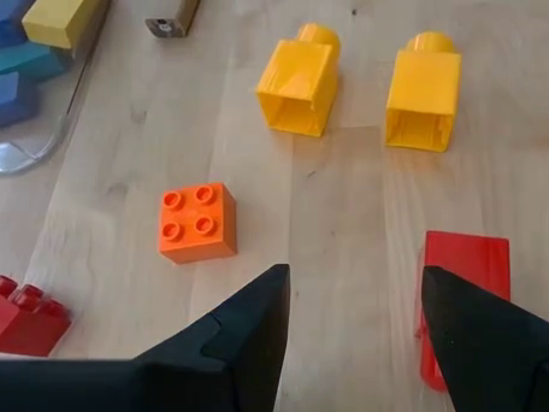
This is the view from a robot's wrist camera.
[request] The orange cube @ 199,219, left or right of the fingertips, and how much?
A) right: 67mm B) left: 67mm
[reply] B
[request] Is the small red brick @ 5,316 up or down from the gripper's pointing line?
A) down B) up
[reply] A
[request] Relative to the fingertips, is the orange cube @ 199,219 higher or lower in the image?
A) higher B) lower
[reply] A
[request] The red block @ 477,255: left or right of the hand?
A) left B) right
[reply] B
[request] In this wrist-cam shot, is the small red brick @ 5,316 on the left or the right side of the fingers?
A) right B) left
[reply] B
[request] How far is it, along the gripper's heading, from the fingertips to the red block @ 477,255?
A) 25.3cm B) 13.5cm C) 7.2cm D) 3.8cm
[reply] D
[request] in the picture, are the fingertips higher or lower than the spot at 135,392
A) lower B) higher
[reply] B
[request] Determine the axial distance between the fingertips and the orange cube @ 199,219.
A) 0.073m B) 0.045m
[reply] A
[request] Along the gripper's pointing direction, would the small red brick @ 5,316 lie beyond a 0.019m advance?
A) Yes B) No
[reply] A
